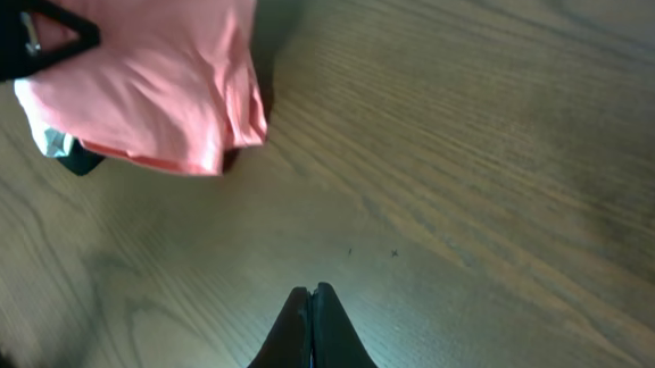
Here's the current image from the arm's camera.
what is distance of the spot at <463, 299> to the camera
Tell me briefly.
The depth is 277 mm.
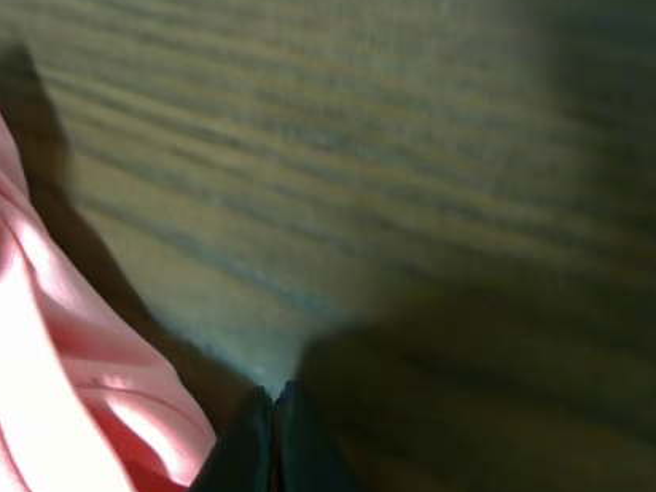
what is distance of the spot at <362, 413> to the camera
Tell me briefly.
The depth is 109 mm.
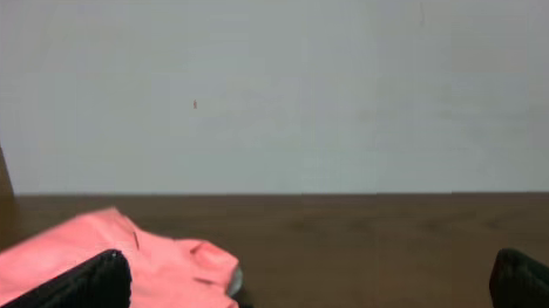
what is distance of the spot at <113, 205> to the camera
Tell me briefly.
The depth is 670 mm.
